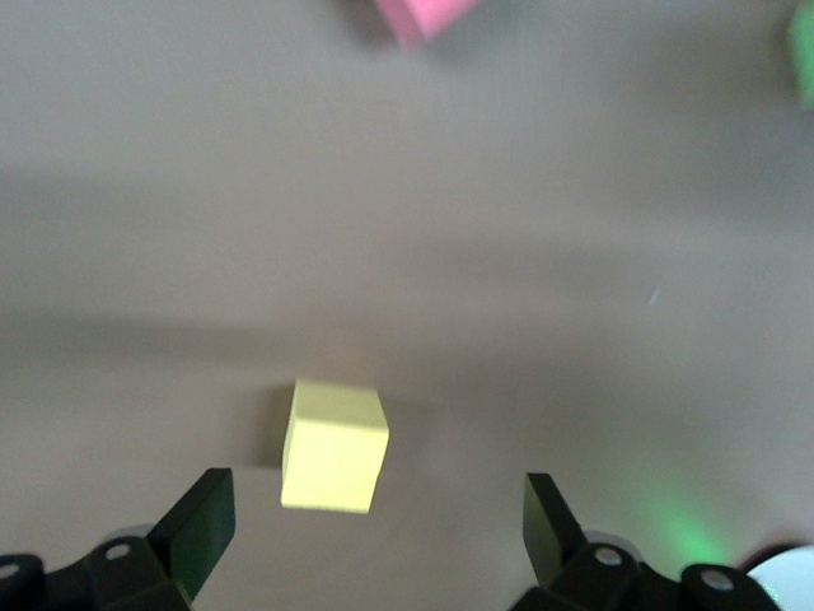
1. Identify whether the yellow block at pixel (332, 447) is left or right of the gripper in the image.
Left, I think.
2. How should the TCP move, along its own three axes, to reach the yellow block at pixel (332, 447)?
You'd move 39 mm left, 35 mm down and 139 mm forward.
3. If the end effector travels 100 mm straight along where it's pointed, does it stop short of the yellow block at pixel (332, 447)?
yes
